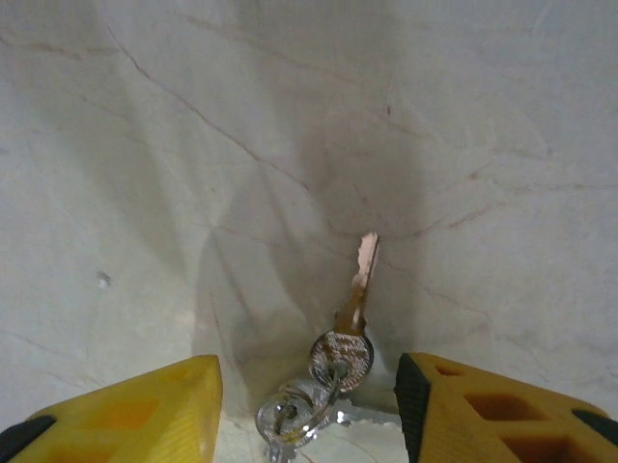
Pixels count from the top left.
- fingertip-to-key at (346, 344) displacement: 0.009 metres to the right, 0.006 metres up, 0.004 metres forward
